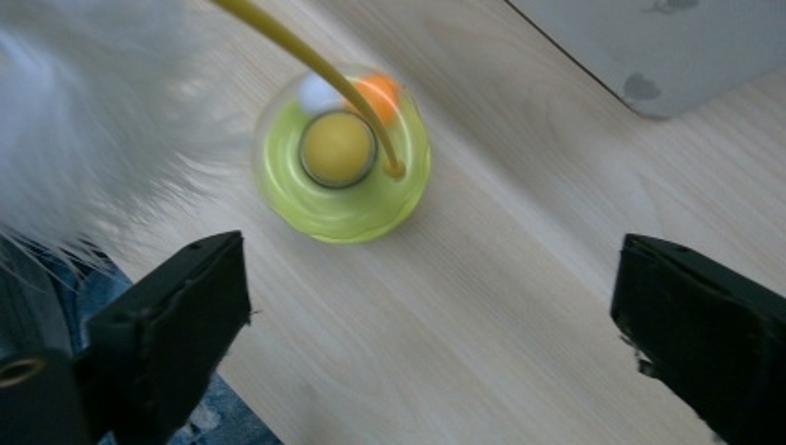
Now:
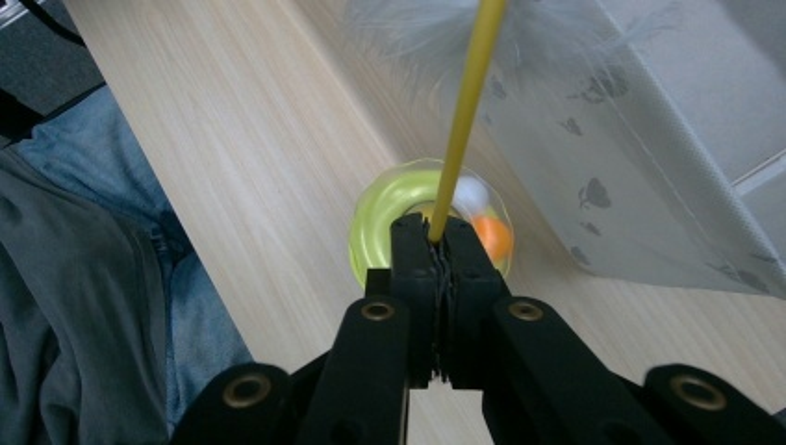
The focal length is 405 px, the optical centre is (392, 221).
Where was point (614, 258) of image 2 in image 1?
[723, 40]
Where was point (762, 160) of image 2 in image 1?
out of view
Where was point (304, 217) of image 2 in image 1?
[237, 147]
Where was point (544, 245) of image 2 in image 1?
[580, 99]
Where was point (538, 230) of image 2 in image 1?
[567, 81]
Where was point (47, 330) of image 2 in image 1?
out of view
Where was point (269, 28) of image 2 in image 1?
out of view
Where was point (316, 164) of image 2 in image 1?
[235, 69]
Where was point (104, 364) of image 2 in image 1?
out of view
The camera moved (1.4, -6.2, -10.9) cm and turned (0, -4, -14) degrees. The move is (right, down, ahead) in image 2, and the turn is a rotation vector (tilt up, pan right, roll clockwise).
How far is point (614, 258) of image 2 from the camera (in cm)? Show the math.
Same point in image 1: (723, 40)
Lens distortion: small
Corrected for the turn = (723, 40) rotated by (0, 4, 14) degrees = (810, 123)
Shift in x = 810 - 614 = 196 px
Pixels from centre = 810 - 392 = 418 px
Depth = (focal length * move right - pixels from centre * move ahead) / shift = (405 * 1.4 - 418 * (-10.9)) / 196 = (567 - (-4556.2)) / 196 = 5123.2 / 196 = 26.1 cm
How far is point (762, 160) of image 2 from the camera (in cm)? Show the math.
Same point in image 1: out of view, so can't triangulate
Estimated depth ~ 32.3 cm
